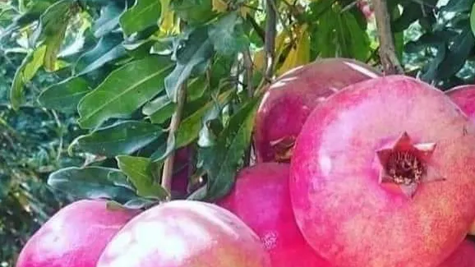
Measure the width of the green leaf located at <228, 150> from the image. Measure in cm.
That'd be about 2.1 cm.
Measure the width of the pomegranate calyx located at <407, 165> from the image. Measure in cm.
That'd be about 2.7 cm.
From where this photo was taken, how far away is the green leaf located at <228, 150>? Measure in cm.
Its depth is about 67.7 cm.
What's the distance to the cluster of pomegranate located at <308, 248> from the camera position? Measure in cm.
I'd estimate 65.5 cm.
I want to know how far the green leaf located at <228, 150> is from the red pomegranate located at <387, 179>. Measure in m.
I get 0.110 m.
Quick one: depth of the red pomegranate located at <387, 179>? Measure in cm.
Approximately 60.0 cm.
